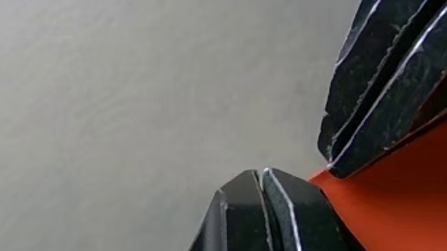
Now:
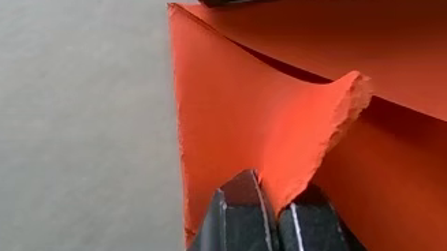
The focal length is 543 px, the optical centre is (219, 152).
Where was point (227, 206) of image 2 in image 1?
on the gripper
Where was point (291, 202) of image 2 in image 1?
on the gripper
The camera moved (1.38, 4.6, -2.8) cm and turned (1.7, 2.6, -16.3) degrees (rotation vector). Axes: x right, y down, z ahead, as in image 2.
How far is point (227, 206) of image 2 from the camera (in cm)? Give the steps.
Match in image 1: it moves with the camera, so can't triangulate
Estimated depth ≈ 7.6 cm
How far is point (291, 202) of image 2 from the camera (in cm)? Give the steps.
Match in image 1: it moves with the camera, so can't triangulate
Estimated depth ≈ 7.7 cm
